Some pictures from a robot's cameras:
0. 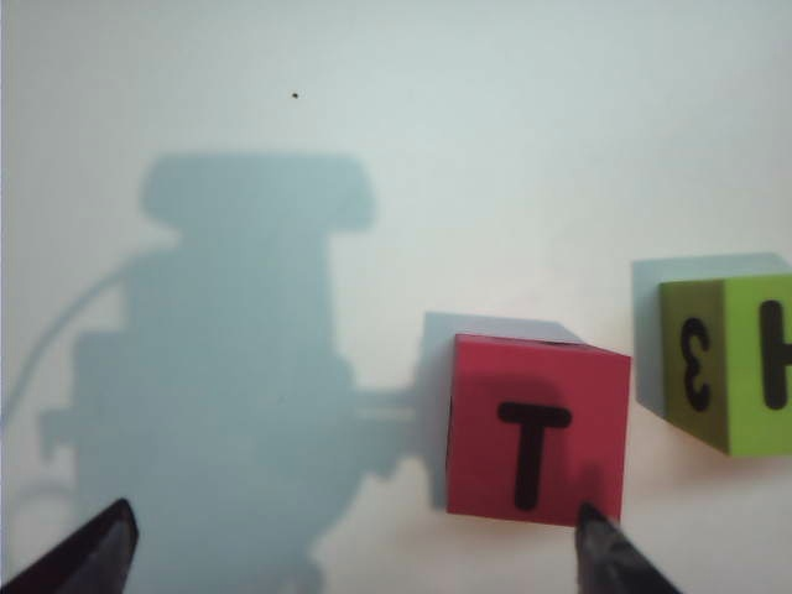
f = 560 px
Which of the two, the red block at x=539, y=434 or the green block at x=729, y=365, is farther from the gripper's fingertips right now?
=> the green block
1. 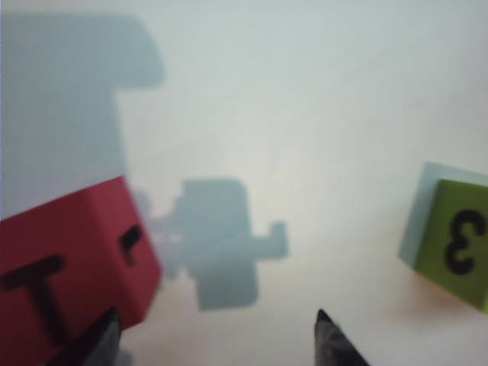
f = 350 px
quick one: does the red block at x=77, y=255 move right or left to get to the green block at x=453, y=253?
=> right
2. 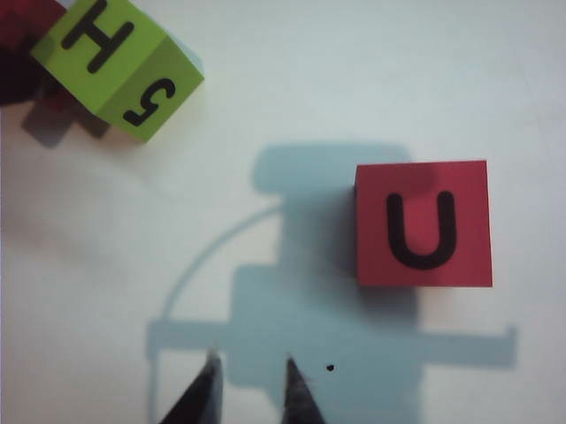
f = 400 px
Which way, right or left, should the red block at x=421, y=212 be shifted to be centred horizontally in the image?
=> left
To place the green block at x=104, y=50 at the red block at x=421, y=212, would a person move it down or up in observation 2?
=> down
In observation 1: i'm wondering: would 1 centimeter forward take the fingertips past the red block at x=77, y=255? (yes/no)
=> no
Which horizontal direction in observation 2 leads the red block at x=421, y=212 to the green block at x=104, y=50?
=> left
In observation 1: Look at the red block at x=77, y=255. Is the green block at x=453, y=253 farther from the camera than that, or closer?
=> farther
